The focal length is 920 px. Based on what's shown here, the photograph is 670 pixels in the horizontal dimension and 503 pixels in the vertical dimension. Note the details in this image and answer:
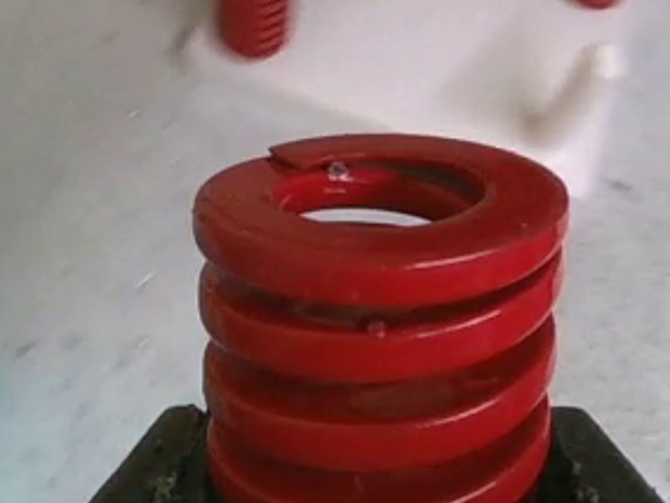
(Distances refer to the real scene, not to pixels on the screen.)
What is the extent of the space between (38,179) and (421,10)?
160 mm

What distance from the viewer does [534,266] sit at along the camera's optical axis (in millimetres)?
77

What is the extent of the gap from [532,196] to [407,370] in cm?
2.1

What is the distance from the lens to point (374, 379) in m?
0.075

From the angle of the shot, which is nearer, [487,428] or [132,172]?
[487,428]

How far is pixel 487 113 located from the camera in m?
0.355

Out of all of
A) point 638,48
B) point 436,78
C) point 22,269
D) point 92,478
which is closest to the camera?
point 92,478

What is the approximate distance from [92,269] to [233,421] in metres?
0.252

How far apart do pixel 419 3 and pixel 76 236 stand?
15.9cm

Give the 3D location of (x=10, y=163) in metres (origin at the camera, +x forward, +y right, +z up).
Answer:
(0.332, -0.116, 0.032)

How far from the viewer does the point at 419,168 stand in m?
0.094

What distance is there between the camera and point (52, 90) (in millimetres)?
344

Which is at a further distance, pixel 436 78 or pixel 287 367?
pixel 436 78

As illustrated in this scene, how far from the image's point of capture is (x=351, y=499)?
79 mm

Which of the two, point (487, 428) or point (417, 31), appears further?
point (417, 31)

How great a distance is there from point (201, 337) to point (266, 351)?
245mm

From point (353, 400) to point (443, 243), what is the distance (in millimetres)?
15

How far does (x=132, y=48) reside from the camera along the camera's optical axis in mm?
354

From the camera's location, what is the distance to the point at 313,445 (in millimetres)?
77

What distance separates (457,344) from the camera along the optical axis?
0.075 meters

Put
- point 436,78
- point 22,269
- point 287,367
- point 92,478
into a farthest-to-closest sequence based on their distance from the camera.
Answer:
point 436,78 → point 22,269 → point 92,478 → point 287,367

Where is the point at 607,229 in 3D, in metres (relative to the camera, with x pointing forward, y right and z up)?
(0.348, 0.105, 0.009)

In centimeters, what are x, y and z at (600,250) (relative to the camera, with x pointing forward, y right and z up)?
(34.4, 10.1, 0.1)
